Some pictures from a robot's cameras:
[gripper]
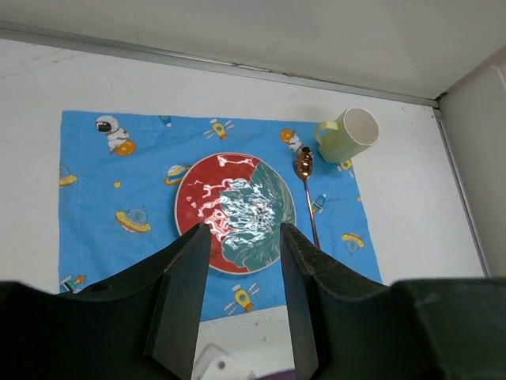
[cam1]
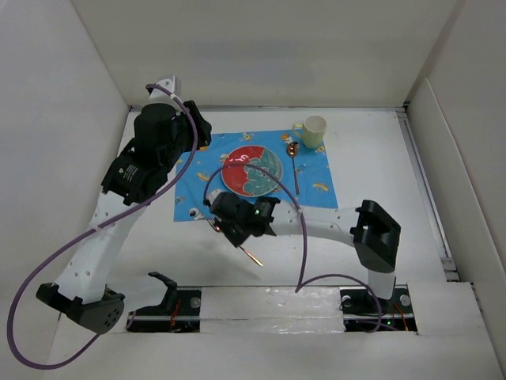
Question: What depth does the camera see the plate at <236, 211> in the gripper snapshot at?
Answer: approx. 54.2 cm

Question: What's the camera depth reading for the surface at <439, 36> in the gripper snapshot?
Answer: approx. 66.3 cm

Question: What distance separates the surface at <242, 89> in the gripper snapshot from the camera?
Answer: approx. 64.9 cm

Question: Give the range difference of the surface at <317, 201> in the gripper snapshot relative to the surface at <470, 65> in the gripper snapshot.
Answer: approx. -15.0 cm

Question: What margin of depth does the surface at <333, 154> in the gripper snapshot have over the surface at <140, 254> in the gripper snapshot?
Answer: approx. 15.2 cm

